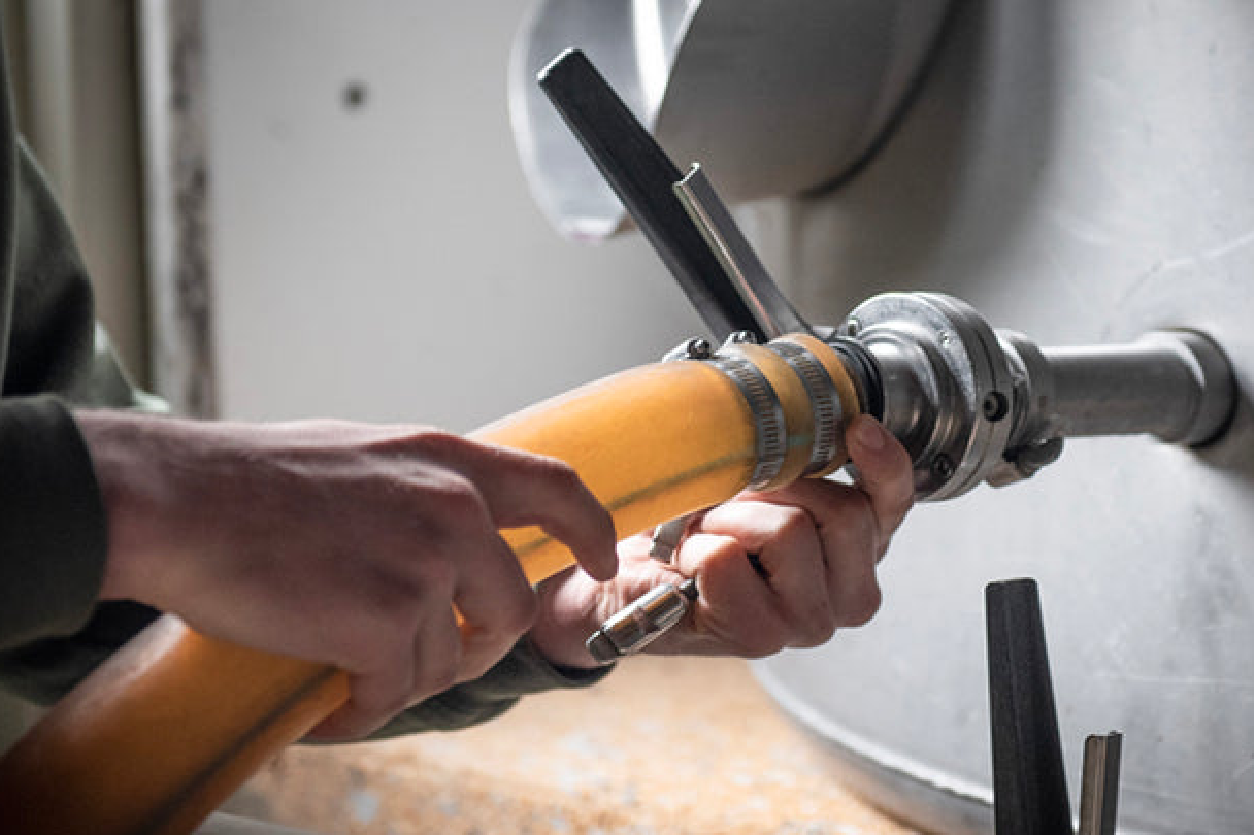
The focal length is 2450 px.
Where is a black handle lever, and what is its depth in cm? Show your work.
Pixel: (646, 190)
Opposite edges: (557, 56), (757, 339)
Size in pixels = sqrt((757 - 557)^2 + (339 - 56)^2) = 347 px
True size ≈ 15.8 cm
Depth = focal length * true size / size in pixels = 2450 * 15.8 / 347 = 111.6 cm
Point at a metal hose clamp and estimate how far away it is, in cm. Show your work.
Pixel: (760, 413)
Opposite edges: (735, 353), (772, 483)
Size in pixels = sqrt((772 - 735)^2 + (483 - 353)^2) = 135 px
True size ≈ 5.7 cm
Depth = focal length * true size / size in pixels = 2450 * 5.7 / 135 = 103.4 cm
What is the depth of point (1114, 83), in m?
1.252
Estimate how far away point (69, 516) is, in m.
0.837
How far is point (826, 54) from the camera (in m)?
1.336
